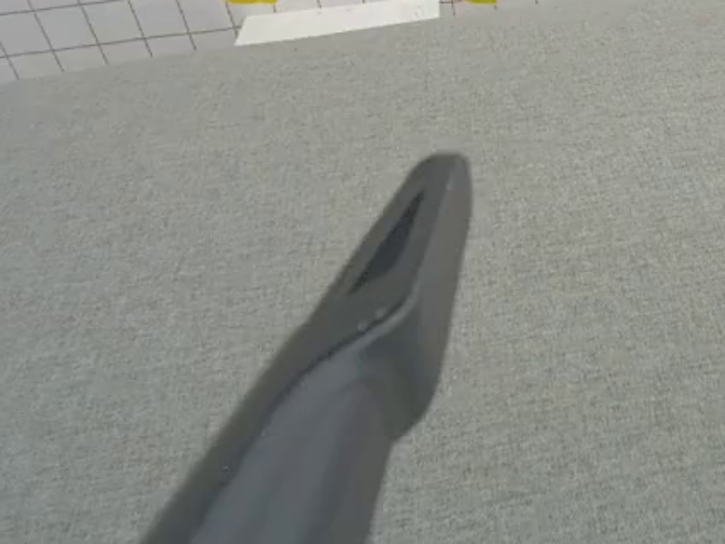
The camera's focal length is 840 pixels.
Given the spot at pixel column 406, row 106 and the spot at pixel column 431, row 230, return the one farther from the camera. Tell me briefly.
Looks like the spot at pixel column 406, row 106.

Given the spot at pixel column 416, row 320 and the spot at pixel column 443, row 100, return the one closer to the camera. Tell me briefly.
The spot at pixel column 416, row 320 is the nearer one.

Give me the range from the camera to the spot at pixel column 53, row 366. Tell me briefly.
That's 30.5 cm.

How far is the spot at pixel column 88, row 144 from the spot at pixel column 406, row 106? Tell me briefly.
It's about 14.0 cm.

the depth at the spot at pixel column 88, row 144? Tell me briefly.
I'd estimate 40.6 cm.

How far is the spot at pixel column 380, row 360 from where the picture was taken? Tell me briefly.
Roughly 8.4 cm from the viewpoint.

